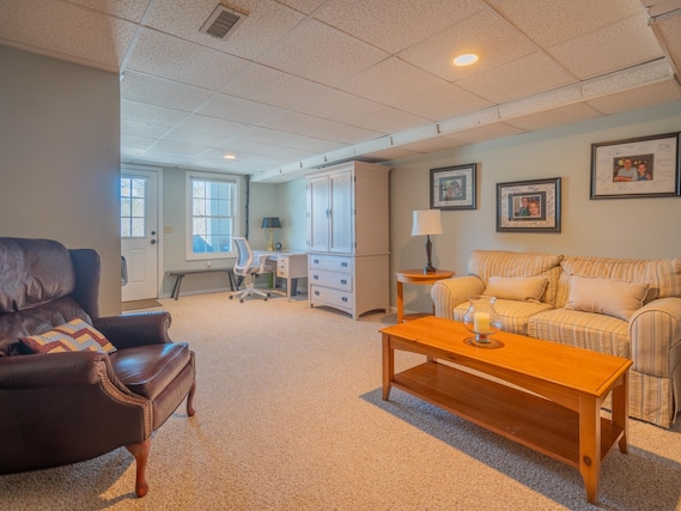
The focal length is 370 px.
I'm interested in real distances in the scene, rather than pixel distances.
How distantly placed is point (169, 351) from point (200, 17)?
174 cm

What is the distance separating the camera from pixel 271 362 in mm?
3129

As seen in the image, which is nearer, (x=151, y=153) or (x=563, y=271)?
(x=563, y=271)

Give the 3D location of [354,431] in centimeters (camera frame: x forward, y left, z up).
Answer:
(202, -8, -97)

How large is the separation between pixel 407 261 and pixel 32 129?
3.78 m

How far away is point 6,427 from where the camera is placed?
150 centimetres

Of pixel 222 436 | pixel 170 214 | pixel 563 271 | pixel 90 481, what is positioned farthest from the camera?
pixel 170 214

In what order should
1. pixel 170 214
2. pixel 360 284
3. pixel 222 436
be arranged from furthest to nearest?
pixel 170 214 → pixel 360 284 → pixel 222 436

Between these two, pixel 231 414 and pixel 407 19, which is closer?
pixel 407 19

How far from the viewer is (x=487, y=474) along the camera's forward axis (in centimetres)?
164

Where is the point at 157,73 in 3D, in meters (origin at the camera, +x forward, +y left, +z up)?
(2.55, 1.25, 1.24)

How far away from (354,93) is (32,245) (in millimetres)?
2287

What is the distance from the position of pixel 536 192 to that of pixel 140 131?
162 inches

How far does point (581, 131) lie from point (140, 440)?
3.87 metres

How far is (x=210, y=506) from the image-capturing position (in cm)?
149

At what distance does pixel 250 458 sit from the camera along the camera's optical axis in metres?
1.80

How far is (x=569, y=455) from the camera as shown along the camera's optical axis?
4.94 ft

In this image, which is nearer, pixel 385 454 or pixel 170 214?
pixel 385 454

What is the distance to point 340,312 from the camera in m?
4.98

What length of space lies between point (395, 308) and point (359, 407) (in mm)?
2724

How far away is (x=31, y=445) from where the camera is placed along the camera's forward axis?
4.95 ft

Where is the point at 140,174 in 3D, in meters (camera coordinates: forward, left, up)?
(5.89, 3.14, 1.28)

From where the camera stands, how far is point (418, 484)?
5.21ft
